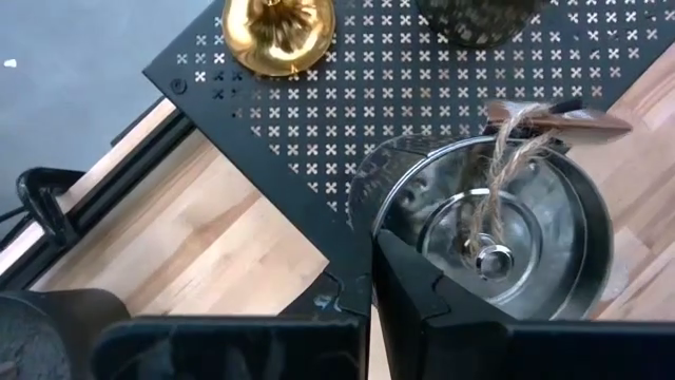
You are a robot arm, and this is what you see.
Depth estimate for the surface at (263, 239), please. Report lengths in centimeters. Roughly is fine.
Estimated at 34 centimeters.
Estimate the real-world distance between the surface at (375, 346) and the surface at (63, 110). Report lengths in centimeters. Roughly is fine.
That's roughly 138 centimeters.
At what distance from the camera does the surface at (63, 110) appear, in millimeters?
Looks like 1174 millimeters.
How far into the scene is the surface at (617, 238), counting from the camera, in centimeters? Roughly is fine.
It's roughly 33 centimeters from the lens.
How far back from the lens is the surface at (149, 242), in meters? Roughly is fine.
Its depth is about 0.34 meters.
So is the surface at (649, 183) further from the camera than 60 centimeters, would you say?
no
